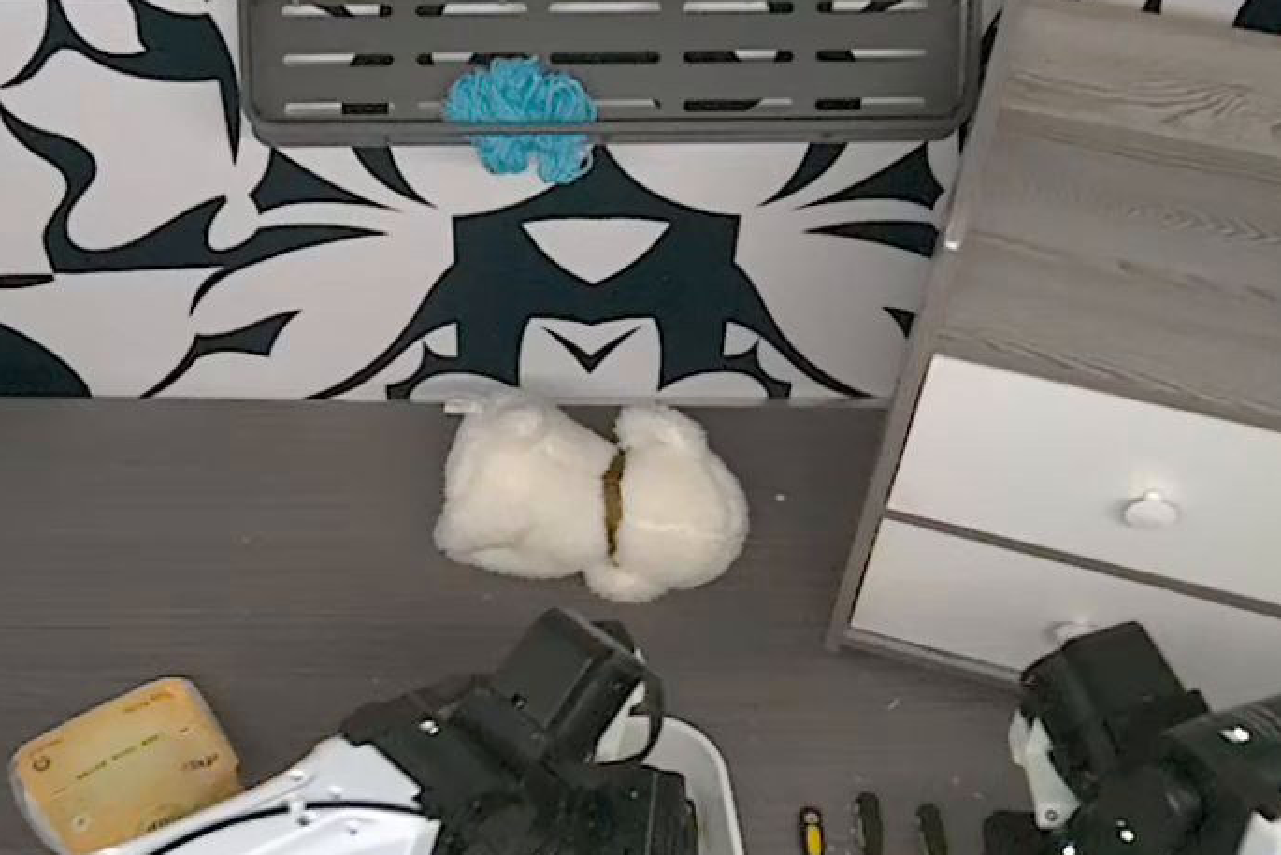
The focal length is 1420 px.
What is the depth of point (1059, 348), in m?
0.817
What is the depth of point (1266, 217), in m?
0.894
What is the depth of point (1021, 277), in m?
0.871
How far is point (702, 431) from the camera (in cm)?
107.0
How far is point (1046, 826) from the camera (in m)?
0.752
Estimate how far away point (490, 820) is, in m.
0.615
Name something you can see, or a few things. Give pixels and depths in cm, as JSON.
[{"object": "white plush toy", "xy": [644, 509], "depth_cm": 105.0}, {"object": "teal crumpled cloth", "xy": [517, 113], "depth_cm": 92.5}]
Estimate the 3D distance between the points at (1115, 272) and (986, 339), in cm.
11.3
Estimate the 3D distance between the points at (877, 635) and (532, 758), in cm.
46.8
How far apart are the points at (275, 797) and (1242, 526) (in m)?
0.574
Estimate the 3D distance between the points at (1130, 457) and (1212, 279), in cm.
14.2
